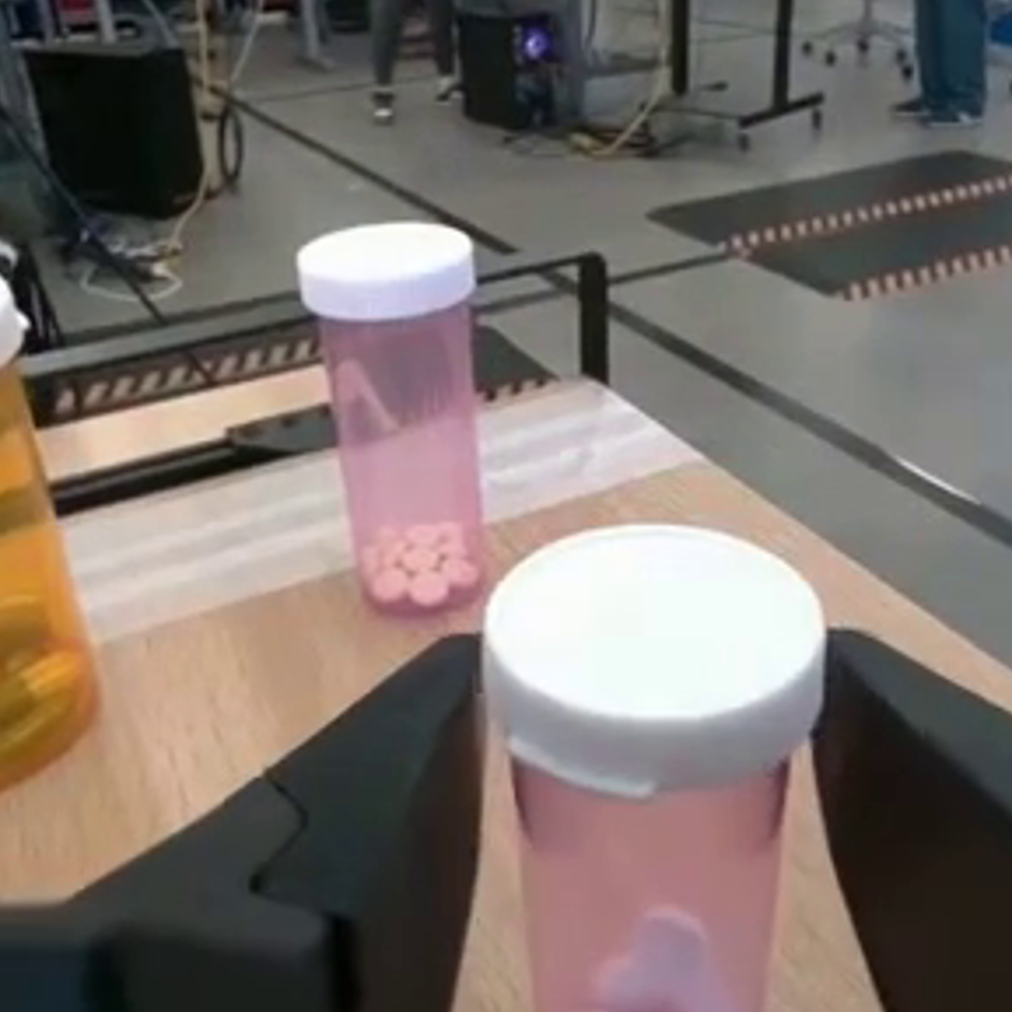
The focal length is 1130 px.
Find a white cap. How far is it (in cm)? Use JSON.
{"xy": [653, 621], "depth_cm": 8.9}
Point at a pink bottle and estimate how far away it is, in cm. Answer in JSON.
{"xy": [386, 274], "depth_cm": 16.7}
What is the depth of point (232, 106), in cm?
476.9
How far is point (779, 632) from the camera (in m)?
0.09
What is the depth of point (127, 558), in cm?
21.4
